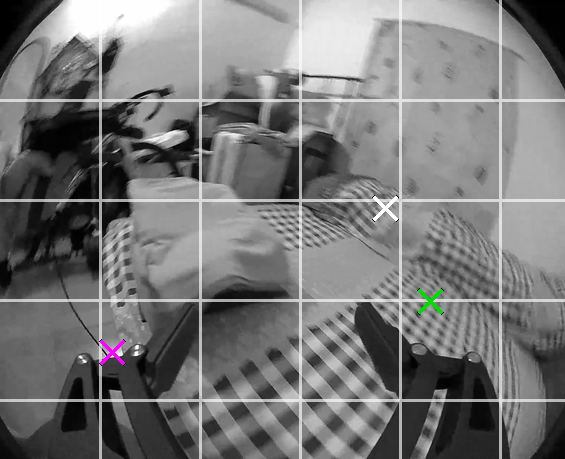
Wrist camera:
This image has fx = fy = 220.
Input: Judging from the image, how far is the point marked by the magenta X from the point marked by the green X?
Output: Approximately 47.7 inches
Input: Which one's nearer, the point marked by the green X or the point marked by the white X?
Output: The point marked by the green X
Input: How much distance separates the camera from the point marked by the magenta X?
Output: Approximately 24.1 inches
